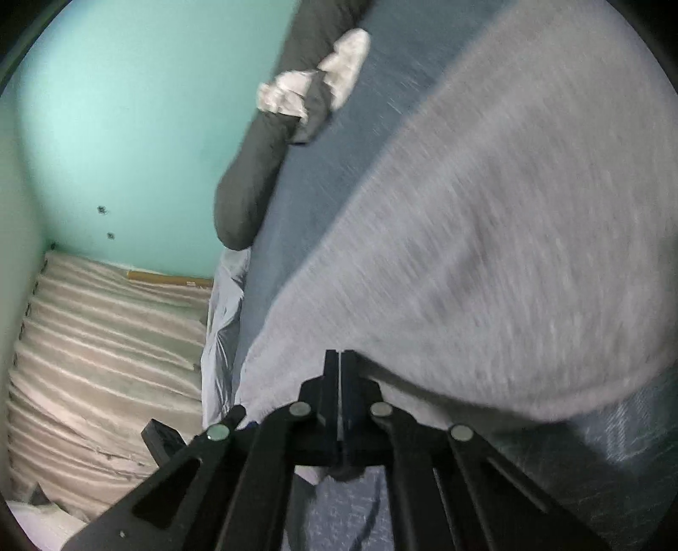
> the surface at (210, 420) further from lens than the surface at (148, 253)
nope
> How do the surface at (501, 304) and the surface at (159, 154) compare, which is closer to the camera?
the surface at (501, 304)
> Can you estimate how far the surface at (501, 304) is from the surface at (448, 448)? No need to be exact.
0.06 m
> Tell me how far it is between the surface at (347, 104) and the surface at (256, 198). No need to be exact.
0.67 m
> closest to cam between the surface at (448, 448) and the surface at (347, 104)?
the surface at (448, 448)
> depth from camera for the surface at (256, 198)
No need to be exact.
0.96 m
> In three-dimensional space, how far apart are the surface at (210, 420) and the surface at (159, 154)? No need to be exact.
1.35 m
